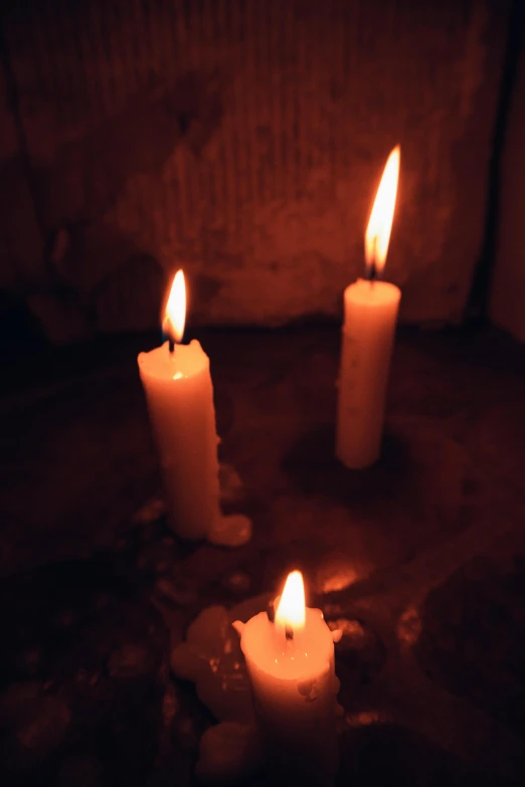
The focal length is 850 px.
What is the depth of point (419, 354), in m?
0.392
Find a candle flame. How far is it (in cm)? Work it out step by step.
Position in the image: (382, 213)
Endpoints: (371, 266), (397, 145)
Apparent size = √((397 − 371)² + (266 − 145)²) = 124 px
True size ≈ 4.2 cm
Depth = focal length × true size / apparent size = 850 × 4.2 / 124 = 28.8 cm
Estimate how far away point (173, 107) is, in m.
0.360
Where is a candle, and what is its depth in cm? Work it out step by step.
Position in the image: (369, 337)
Endpoints: (354, 466), (393, 150)
Apparent size = √((393 − 354)² + (466 − 150)²) = 318 px
True size ≈ 11.1 cm
Depth = focal length × true size / apparent size = 850 × 11.1 / 318 = 29.7 cm
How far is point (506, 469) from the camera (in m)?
0.319
